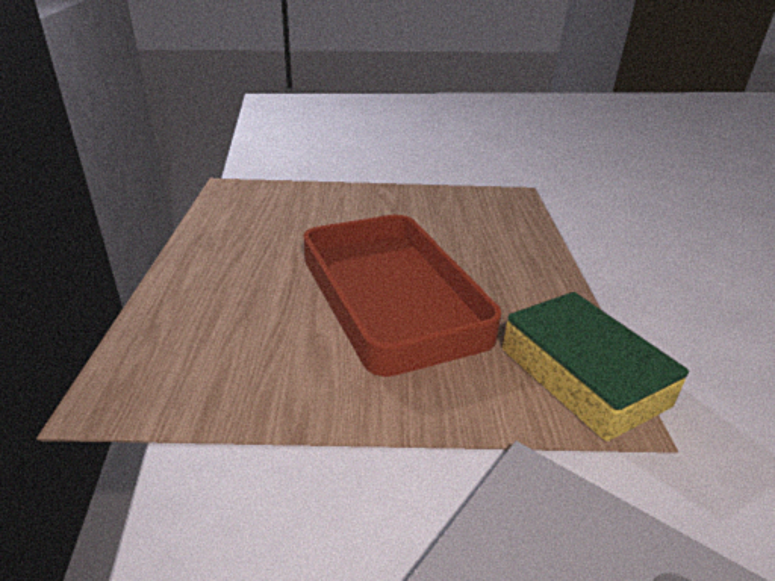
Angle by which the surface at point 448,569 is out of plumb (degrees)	90
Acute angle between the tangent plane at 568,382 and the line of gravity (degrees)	1
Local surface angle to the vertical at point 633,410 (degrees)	1
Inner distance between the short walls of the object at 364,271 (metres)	0.19
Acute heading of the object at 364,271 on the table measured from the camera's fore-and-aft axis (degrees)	24
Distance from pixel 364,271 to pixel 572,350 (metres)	0.21
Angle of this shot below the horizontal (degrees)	34
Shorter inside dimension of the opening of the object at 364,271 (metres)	0.11
